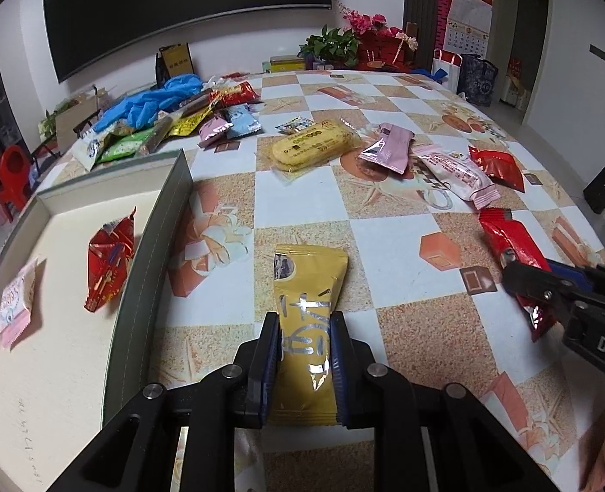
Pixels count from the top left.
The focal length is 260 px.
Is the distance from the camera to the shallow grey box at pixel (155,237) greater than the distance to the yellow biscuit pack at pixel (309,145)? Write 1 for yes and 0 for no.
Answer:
0
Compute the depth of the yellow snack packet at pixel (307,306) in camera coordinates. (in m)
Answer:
approximately 0.118 m
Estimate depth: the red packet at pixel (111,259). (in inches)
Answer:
approximately 4.6 in
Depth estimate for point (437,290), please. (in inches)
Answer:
approximately 5.4 in
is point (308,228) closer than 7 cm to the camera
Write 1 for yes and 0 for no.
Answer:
0
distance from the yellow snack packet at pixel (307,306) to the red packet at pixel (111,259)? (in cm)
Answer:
approximately 10.9 cm
